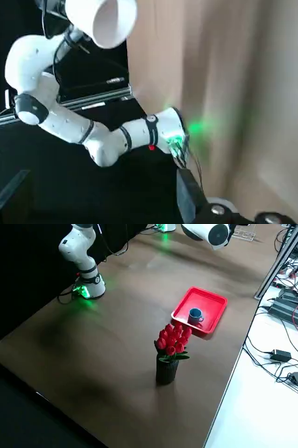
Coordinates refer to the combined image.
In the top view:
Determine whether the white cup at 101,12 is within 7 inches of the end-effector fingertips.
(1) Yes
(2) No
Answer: 2
